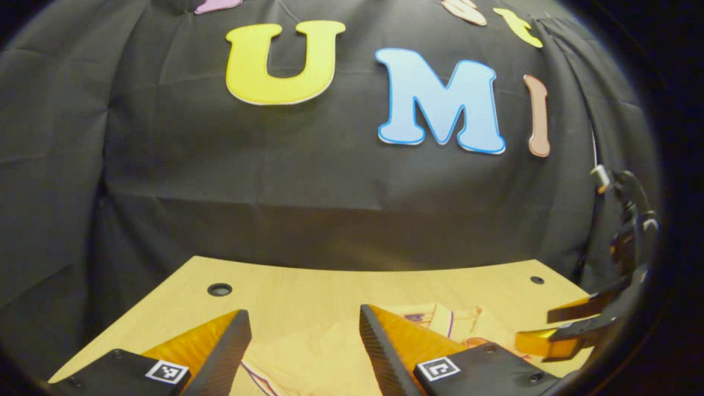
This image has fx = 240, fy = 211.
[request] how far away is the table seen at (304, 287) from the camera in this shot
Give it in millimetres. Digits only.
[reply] 497
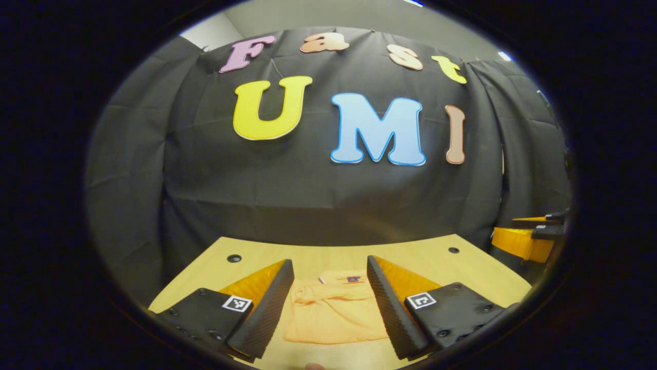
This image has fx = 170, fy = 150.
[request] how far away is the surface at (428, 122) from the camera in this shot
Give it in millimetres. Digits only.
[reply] 557
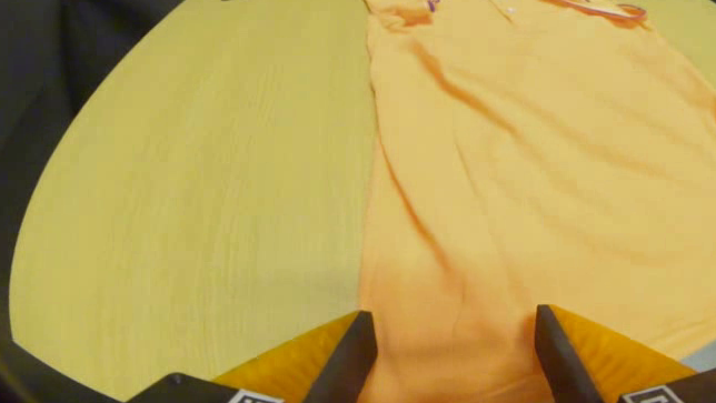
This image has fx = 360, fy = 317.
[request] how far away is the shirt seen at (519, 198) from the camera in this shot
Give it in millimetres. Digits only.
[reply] 187
